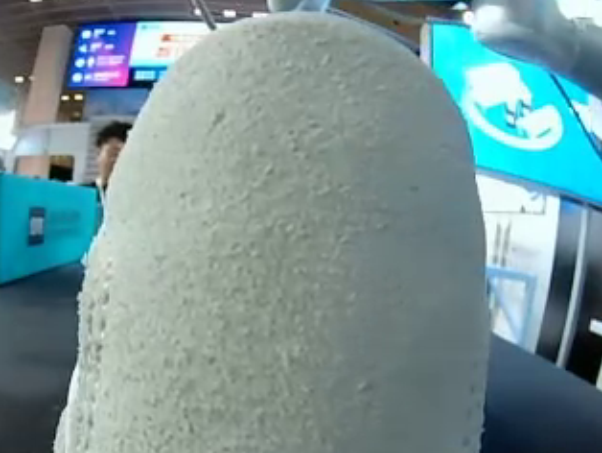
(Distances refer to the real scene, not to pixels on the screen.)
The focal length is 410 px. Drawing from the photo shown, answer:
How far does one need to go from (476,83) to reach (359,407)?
1.813m

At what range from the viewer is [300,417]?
48 mm

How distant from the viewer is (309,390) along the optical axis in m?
0.049

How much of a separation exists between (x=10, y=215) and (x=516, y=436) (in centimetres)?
55.6

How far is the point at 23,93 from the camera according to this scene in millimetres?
5619

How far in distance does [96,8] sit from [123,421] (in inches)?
308.34

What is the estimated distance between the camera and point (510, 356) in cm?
39.0

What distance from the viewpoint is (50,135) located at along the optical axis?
5.277 metres

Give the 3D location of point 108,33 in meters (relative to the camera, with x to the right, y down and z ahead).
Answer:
(-3.343, -3.727, 6.292)

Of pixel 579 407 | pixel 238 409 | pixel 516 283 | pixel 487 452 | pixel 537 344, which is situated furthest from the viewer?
pixel 516 283

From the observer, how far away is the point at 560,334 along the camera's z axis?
1748mm

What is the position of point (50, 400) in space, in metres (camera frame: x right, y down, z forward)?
(-0.131, 0.087, 0.169)

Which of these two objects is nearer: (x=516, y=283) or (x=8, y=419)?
(x=8, y=419)

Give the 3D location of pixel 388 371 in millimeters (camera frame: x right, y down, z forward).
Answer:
(12, 19, 51)

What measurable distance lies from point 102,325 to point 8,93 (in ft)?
25.371

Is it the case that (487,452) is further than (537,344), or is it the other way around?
(537,344)

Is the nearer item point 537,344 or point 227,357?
point 227,357

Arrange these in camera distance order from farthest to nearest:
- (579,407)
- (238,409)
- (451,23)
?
(451,23) → (579,407) → (238,409)

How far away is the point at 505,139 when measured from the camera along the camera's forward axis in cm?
153.9

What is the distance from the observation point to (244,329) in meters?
0.050

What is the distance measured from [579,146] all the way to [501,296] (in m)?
1.730

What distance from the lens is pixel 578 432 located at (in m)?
0.205

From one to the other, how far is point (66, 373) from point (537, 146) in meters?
1.835
